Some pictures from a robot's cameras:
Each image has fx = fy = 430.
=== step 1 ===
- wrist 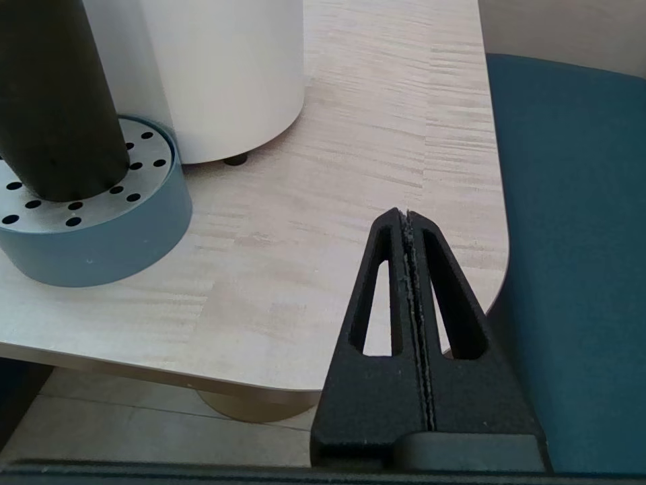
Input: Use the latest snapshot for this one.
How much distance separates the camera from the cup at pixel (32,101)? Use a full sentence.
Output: The cup at pixel (32,101) is at a depth of 21.9 cm.
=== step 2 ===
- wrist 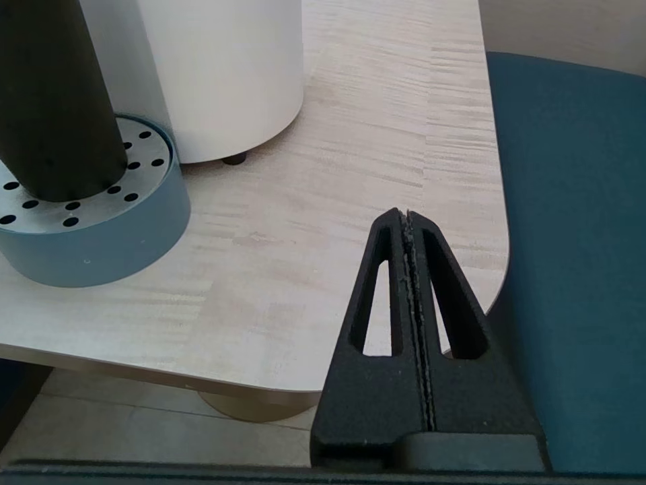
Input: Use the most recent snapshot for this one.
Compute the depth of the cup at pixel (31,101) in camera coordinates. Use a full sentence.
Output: By my estimate, the cup at pixel (31,101) is 21.9 cm from the camera.
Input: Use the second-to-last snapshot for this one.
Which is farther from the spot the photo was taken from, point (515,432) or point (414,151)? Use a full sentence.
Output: In terms of distance to the camera, between point (515,432) and point (414,151) the larger belongs to point (414,151).
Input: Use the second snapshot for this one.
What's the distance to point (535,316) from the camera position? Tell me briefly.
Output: The z-distance from the camera to point (535,316) is 58.2 cm.
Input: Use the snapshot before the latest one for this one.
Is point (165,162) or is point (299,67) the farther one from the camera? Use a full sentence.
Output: Of the two, point (165,162) and point (299,67), the farther is point (299,67).
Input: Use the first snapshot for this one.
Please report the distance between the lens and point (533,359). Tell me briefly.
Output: The distance from the camera to point (533,359) is 54.3 cm.
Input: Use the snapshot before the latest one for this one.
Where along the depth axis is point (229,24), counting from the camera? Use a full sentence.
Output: Relative to the camera, point (229,24) sits at a depth of 28.3 cm.
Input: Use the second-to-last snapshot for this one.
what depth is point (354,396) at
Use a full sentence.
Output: Relative to the camera, point (354,396) sits at a depth of 7.3 cm.
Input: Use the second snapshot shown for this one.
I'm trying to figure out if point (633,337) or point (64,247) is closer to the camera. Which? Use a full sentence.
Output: Between point (633,337) and point (64,247), the one more in the foreground is point (64,247).
